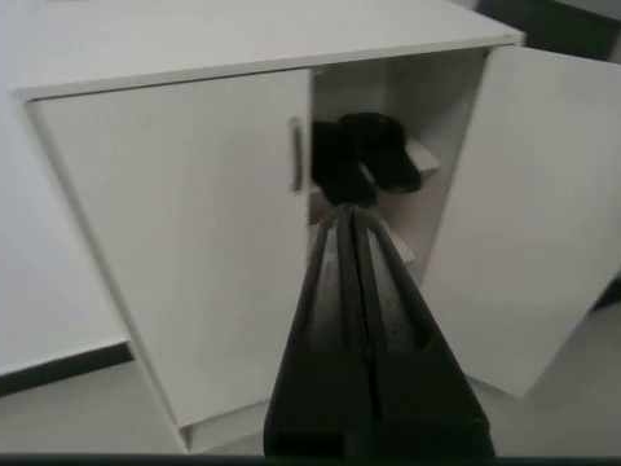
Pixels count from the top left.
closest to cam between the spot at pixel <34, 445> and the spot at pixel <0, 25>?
The spot at pixel <0, 25>.

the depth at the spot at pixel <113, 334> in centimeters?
104.4 cm.

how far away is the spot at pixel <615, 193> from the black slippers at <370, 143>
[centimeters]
36.9 cm.

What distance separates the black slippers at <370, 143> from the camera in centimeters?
74.0 cm.

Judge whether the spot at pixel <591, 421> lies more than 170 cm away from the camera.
Nope.

